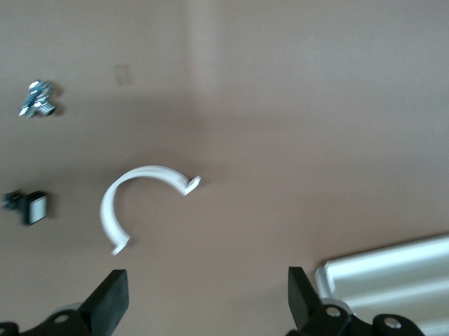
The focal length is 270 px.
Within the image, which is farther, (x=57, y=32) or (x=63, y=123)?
(x=63, y=123)

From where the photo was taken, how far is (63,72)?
0.394 meters

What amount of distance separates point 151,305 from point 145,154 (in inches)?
12.40

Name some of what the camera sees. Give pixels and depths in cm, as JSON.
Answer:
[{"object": "white curved strip", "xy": [137, 171], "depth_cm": 43.7}]

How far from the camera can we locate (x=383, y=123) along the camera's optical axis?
423 mm

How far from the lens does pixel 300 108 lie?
41.4cm

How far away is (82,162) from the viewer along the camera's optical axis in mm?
440

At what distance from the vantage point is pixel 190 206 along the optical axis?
0.468m

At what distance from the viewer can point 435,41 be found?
384mm

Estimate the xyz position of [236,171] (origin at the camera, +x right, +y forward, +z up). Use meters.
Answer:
(0.016, 0.448, -0.001)

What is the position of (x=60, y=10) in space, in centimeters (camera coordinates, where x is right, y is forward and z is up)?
(-22.7, 36.8, 21.9)

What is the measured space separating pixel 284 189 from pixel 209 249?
6.89 inches

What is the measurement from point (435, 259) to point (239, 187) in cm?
37.4

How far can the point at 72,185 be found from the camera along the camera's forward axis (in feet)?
1.488

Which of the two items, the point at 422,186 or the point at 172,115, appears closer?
the point at 172,115

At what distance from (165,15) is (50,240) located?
0.431 m

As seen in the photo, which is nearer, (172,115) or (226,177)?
(172,115)

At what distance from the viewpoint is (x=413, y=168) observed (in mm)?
447
